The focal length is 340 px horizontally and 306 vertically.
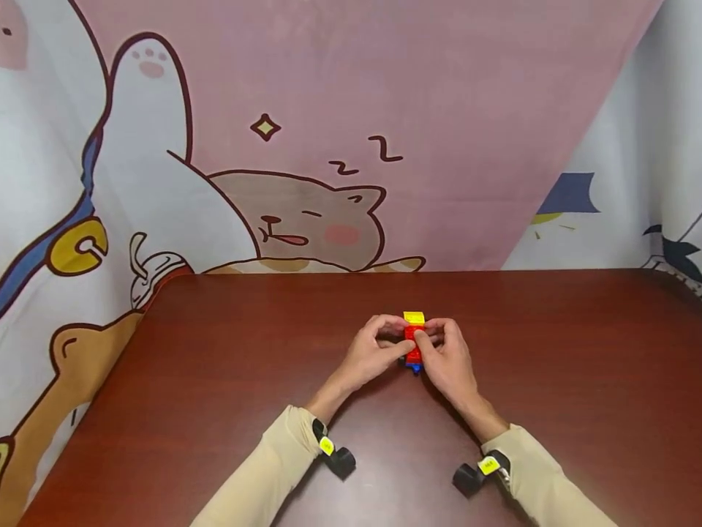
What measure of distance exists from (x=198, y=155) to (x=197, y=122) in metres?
0.054

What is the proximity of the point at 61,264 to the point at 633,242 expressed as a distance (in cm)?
90.5

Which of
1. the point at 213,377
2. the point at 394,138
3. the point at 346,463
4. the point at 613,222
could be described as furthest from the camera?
the point at 613,222

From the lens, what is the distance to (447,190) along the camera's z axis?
0.543 meters

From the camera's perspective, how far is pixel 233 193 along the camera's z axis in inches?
21.63

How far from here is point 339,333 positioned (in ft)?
1.996

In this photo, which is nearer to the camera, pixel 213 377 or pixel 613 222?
pixel 213 377

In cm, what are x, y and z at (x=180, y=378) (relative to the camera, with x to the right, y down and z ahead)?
(-26.9, 20.1, 52.3)

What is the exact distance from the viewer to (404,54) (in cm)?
39.0

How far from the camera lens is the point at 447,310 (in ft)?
2.199

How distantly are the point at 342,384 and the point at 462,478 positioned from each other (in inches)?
7.10

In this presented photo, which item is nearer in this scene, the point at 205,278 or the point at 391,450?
the point at 391,450

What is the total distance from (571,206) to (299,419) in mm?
544

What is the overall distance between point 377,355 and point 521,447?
197mm

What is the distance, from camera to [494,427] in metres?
0.424

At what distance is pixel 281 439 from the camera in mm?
408

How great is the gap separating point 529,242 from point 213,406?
0.613 meters

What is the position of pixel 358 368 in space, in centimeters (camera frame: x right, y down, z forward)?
(0.9, 16.1, 47.5)

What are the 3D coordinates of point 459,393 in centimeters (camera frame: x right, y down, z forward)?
(14.0, 18.7, 45.6)

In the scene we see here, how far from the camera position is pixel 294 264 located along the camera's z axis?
69.8 centimetres

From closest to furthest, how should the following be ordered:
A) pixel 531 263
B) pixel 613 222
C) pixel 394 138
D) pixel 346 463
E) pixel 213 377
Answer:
pixel 346 463
pixel 394 138
pixel 213 377
pixel 613 222
pixel 531 263

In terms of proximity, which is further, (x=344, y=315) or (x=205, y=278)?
(x=205, y=278)

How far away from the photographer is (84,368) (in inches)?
18.62
